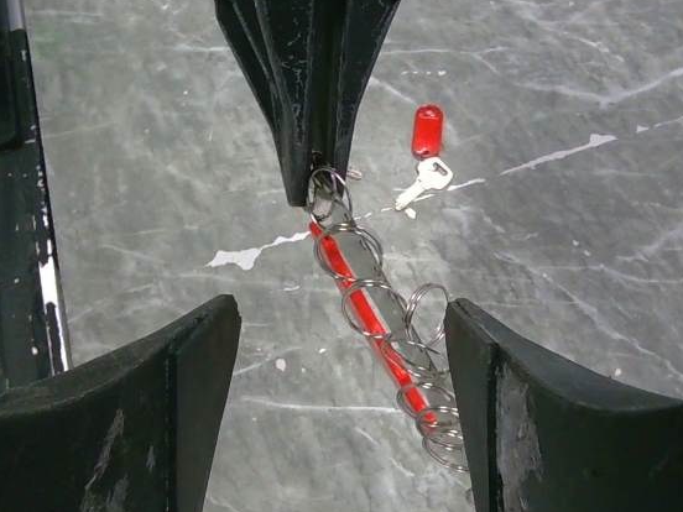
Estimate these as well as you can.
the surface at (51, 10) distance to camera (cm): 42.9
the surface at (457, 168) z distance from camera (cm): 36.8
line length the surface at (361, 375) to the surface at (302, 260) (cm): 9.0
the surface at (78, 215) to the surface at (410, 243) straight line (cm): 24.7
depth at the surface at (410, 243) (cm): 35.1
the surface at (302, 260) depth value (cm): 35.0
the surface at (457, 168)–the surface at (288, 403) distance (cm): 20.9
